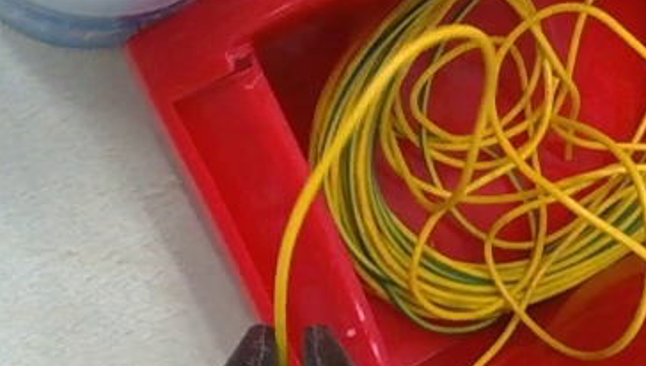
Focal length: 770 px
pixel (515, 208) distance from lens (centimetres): 21.2
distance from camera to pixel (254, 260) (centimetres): 16.5
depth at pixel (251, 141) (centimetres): 15.5
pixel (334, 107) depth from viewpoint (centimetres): 18.0
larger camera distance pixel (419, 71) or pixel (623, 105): pixel (623, 105)
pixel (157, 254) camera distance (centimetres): 19.1
